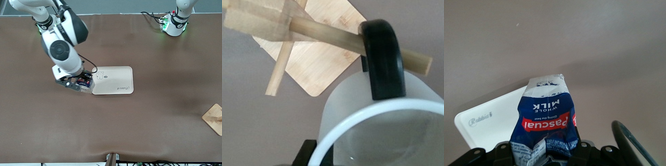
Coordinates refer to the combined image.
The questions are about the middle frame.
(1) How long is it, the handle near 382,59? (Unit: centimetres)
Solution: 3.9 centimetres
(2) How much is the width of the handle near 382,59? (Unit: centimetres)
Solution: 1.6 centimetres
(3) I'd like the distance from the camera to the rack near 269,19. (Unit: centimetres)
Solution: 13.2 centimetres
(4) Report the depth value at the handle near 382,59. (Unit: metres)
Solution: 0.121 metres
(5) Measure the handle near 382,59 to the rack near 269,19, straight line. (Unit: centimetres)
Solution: 6.0 centimetres
